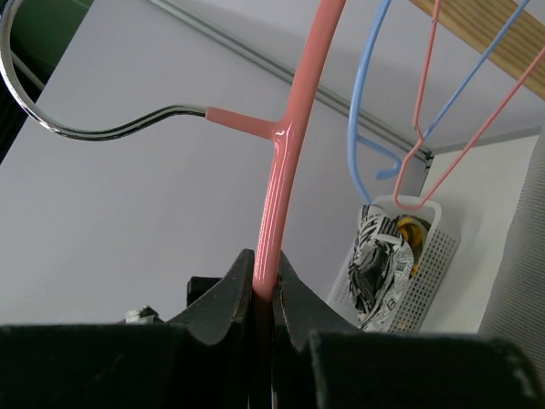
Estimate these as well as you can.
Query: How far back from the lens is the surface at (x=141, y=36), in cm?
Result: 82.9 cm
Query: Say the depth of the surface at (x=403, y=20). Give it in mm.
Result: 601 mm
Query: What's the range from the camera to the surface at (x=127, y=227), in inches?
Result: 32.5 in
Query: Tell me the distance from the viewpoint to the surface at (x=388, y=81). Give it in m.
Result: 0.785 m
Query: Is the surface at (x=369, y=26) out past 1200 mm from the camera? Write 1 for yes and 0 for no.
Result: 0
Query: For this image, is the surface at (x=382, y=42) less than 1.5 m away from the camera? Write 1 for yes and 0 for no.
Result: 1
